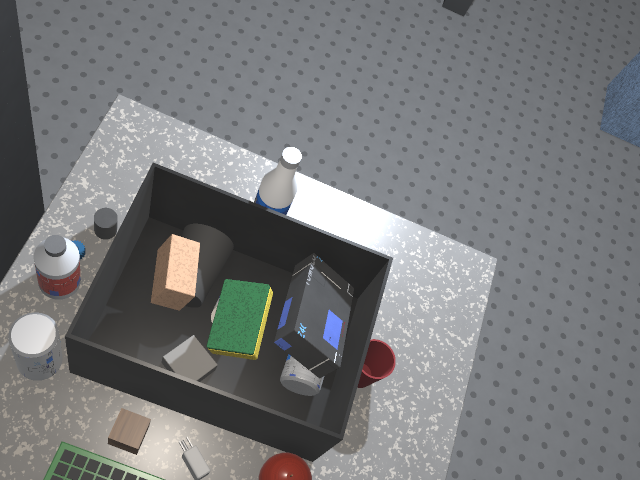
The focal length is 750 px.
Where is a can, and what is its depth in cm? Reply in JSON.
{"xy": [36, 346], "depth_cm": 103.4}
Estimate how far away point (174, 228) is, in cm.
129.6
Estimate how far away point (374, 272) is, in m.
1.23
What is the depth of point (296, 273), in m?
1.20
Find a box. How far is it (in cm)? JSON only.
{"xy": [315, 316], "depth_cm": 112.3}
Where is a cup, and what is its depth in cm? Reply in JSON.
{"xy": [377, 363], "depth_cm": 124.6}
